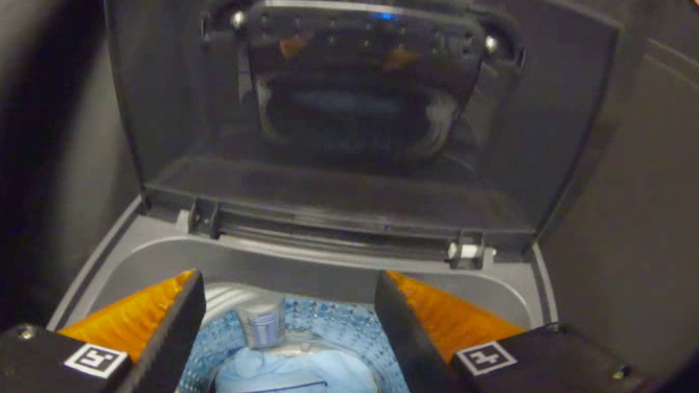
Q: Range to the spot at (287, 298)? Tell me briefly.
A: The spot at (287, 298) sits about 0.274m away.
Q: At what distance from the camera does the top-loading washing machine at (113, 279) appear? Tell me briefly.
A: Looks like 0.211m.
Q: Range to the spot at (523, 318)? Tell me briefly.
A: The spot at (523, 318) sits about 0.227m away.
